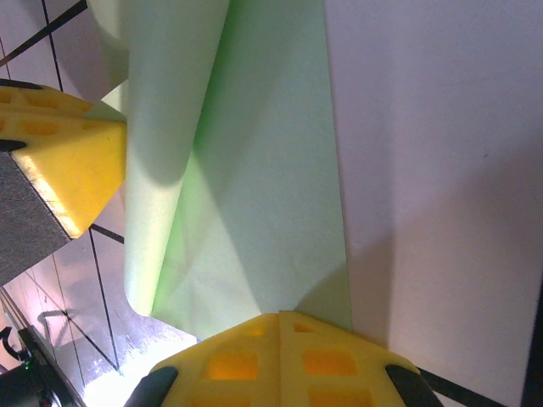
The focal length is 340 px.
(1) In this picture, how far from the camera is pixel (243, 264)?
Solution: approximately 3.9 in
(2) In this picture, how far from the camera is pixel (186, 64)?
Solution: approximately 3.0 in
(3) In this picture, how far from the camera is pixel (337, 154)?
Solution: approximately 2.8 in
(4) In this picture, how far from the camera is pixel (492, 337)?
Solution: approximately 2.3 in
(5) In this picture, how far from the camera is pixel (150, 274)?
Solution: approximately 4.9 in
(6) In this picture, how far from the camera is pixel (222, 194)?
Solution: approximately 3.9 in
